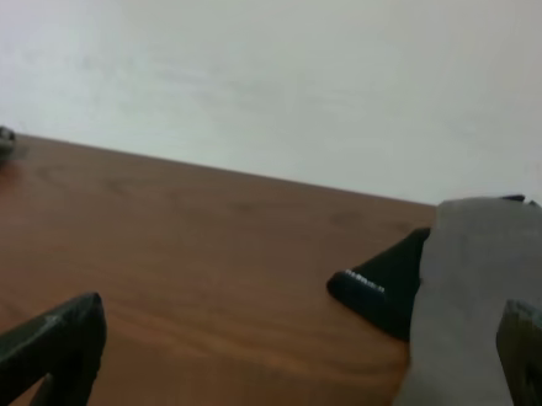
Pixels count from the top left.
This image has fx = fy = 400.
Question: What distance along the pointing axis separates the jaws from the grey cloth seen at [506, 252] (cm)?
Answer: 30.1 cm in the pointing direction.

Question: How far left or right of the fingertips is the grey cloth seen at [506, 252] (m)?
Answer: Should be 0.227 m right.

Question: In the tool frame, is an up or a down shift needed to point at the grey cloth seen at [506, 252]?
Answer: Move down.

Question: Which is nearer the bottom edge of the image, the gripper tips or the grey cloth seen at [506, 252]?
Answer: The gripper tips are nearer the bottom of the image than the grey cloth seen at [506, 252].

